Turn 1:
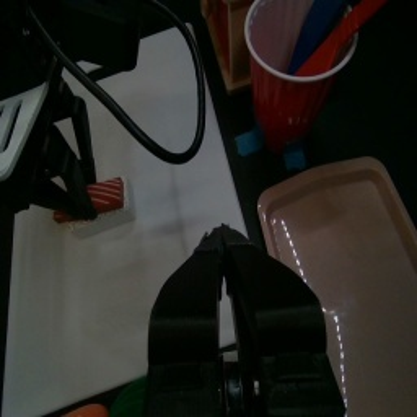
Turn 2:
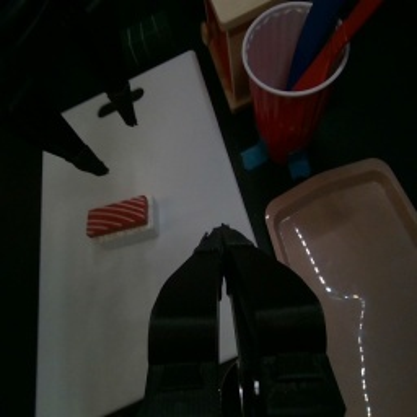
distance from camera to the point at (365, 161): 282 mm
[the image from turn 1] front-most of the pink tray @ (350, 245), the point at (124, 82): the pink tray @ (350, 245)
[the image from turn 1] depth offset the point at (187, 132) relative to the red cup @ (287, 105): 98 mm
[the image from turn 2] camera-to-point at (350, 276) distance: 251 mm
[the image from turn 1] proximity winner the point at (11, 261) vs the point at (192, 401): the point at (192, 401)
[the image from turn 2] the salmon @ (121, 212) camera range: 303 mm
